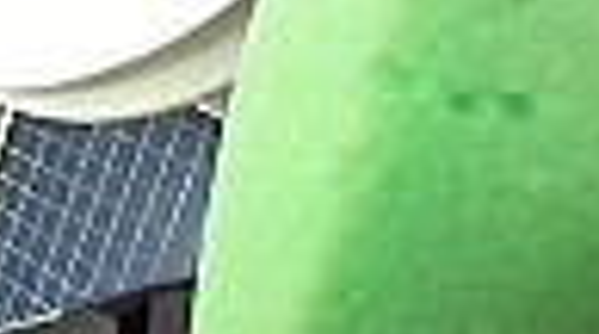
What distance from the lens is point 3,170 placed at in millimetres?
948

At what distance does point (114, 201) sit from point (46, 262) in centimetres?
17.7

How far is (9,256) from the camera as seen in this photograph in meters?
0.92

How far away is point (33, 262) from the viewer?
89.2cm

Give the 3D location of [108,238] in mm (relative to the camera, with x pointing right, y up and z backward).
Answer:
(-308, -114, -839)

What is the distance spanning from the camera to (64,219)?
879 mm

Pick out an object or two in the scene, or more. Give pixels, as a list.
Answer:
- bright green sponge (509,188)

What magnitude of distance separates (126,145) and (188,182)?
0.14 meters

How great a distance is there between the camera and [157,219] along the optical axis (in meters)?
0.81

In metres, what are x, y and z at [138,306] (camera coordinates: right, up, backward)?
(-0.160, -0.138, -0.519)

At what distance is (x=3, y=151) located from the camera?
3.130 feet

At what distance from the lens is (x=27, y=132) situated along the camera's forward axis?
937 millimetres

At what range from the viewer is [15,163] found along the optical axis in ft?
3.08
